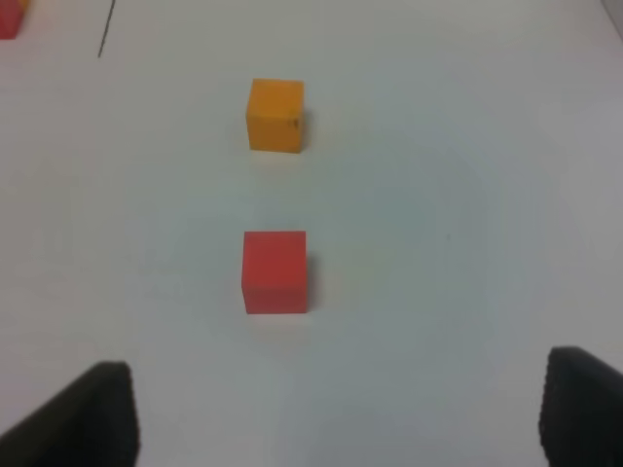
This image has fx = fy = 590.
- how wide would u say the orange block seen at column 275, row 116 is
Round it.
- 4 cm
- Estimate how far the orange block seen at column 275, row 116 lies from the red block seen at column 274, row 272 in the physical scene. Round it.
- 14 cm
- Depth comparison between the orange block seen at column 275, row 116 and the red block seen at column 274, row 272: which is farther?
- the orange block
